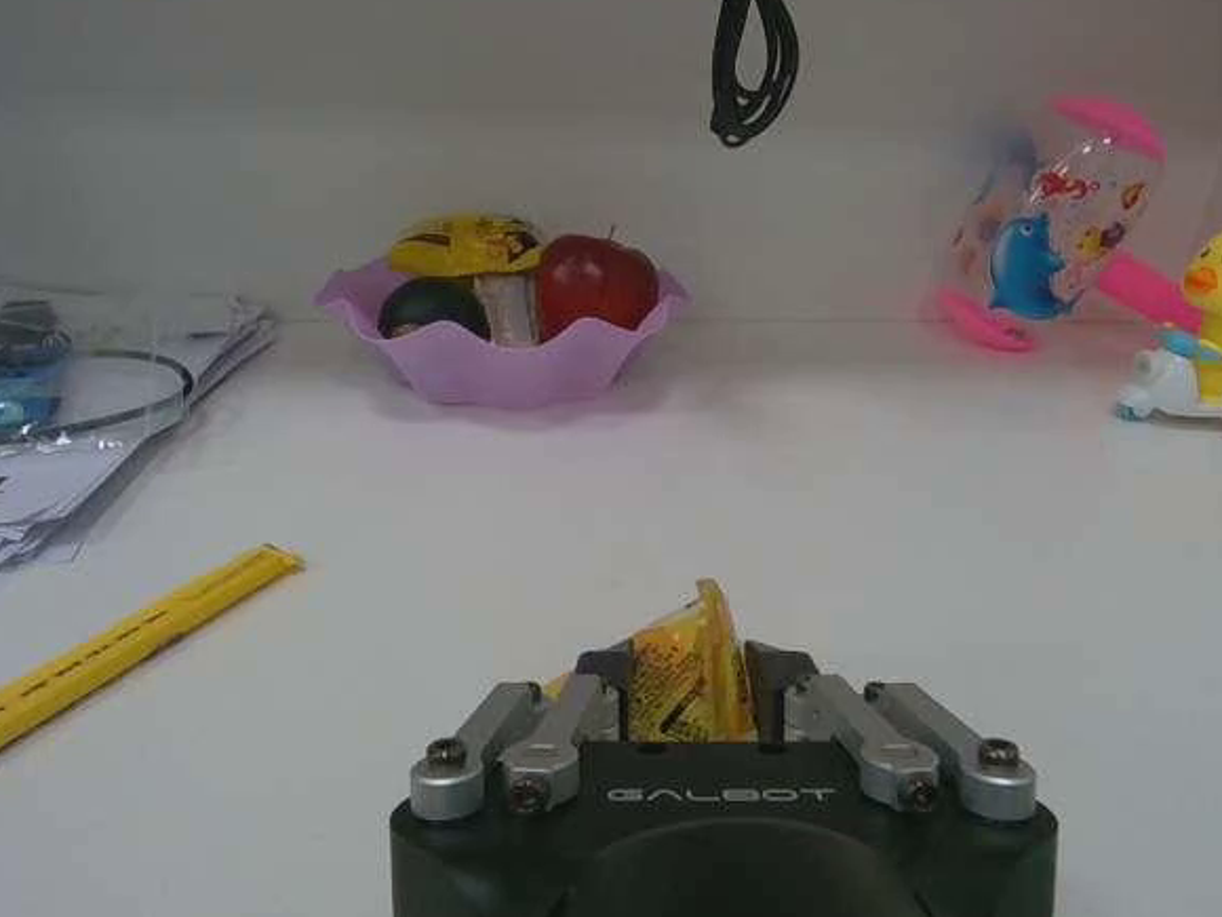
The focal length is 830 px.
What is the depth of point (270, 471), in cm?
39.3
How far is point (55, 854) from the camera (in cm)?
21.1
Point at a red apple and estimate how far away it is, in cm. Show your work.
Location: (588, 275)
Edge pixels: (539, 290), (656, 273)
Size in the image = √((656 − 539)² + (290 − 273)²) = 118 px
Physical size ≈ 7.0 cm
Distance = focal length × physical size ÷ size in the image = 830 × 7.0 ÷ 118 = 49.2 cm
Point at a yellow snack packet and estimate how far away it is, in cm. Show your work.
Location: (458, 243)
Edge pixels: (392, 246), (540, 246)
Size in the image = 540 − 392 = 148 px
Physical size ≈ 8.7 cm
Distance = focal length × physical size ÷ size in the image = 830 × 8.7 ÷ 148 = 48.8 cm
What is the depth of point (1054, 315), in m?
0.574
